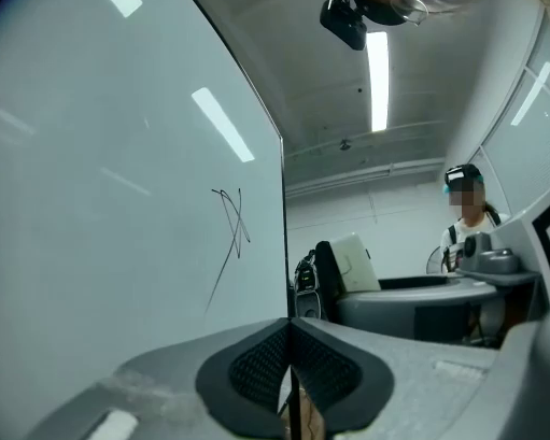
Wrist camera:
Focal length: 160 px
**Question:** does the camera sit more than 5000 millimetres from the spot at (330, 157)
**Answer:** no

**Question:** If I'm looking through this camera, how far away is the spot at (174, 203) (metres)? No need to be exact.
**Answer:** roughly 0.25 metres

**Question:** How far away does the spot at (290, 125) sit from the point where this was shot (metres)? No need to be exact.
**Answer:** roughly 3.17 metres

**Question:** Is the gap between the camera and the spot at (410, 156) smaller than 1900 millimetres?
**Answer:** no

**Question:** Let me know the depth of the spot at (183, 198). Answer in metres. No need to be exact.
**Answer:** roughly 0.26 metres

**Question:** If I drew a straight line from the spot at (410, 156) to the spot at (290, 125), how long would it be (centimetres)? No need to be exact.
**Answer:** roughly 261 centimetres

